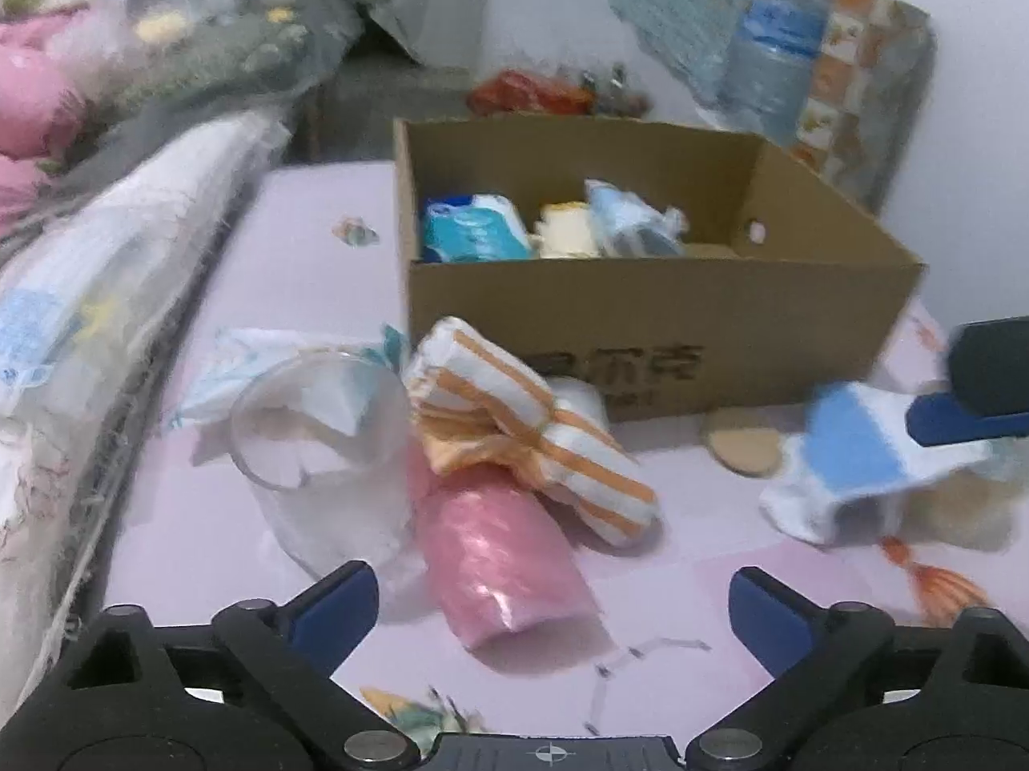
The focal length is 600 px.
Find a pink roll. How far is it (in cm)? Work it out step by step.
Position in the image: (504, 568)
Opposite edges: (426, 563), (559, 527)
Size in the image = sqrt((559 - 426)^2 + (563 - 527)^2) = 138 px
Actual size: about 5.7 cm
Distance from the camera = focal length * actual size / size in the image = 600 * 5.7 / 138 = 24.8 cm
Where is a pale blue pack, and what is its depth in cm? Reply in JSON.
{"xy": [632, 222], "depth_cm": 36.6}
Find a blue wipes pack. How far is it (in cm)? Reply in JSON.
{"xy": [471, 231], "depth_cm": 36.0}
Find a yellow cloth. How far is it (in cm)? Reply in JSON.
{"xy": [564, 235], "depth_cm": 41.4}
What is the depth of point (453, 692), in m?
0.227
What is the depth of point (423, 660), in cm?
23.4
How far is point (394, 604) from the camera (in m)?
0.250
